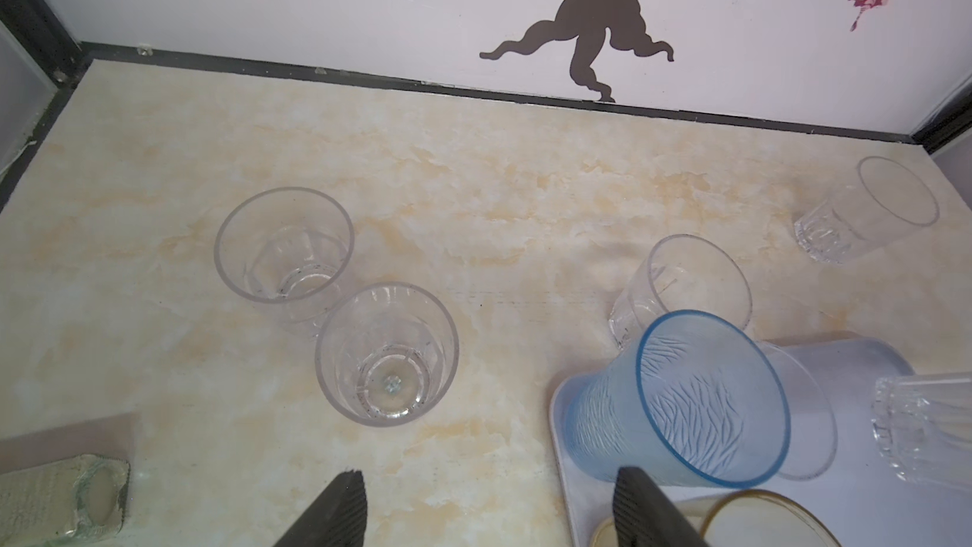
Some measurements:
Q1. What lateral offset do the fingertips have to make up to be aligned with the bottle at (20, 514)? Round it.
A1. 10 inches to the left, roughly.

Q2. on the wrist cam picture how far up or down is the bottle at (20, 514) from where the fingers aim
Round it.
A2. You need 5 inches down.

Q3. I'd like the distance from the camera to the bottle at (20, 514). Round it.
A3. About 8 inches from the camera.

